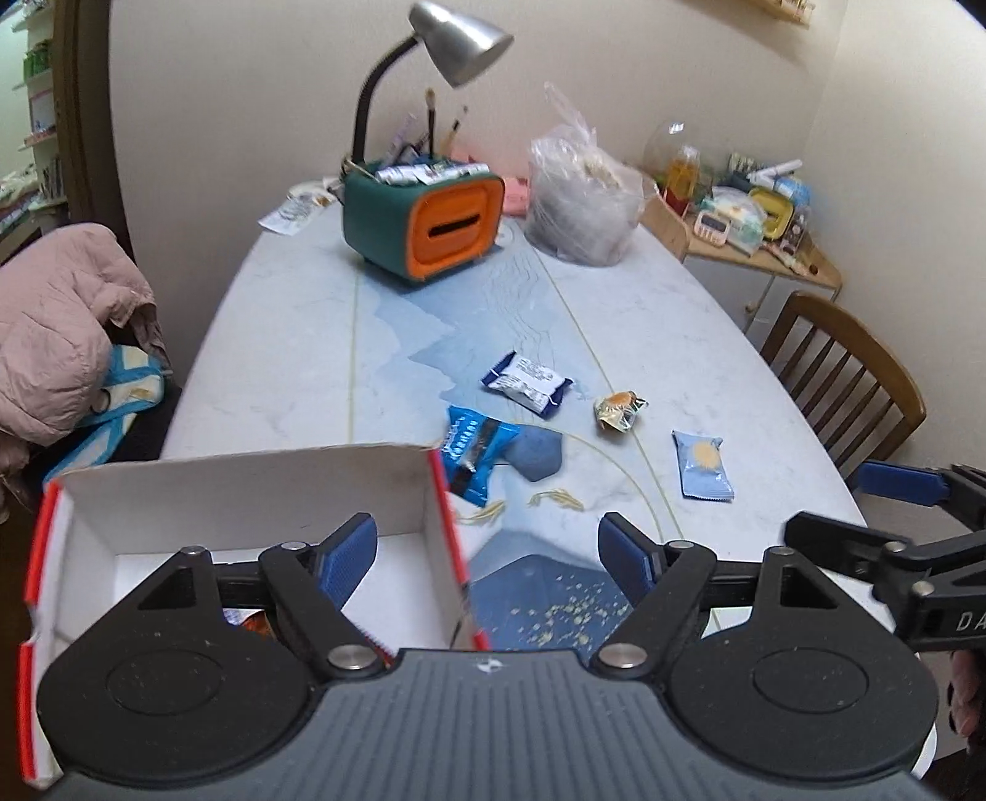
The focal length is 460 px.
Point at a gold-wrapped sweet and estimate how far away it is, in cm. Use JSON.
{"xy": [619, 409], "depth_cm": 45.0}
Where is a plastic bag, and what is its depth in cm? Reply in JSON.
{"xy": [579, 197], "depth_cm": 65.7}
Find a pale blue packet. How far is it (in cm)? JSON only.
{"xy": [703, 471], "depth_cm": 43.6}
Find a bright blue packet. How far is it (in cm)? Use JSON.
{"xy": [474, 449], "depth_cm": 38.8}
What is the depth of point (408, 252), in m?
0.538
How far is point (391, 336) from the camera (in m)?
0.523
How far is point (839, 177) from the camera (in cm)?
89.4
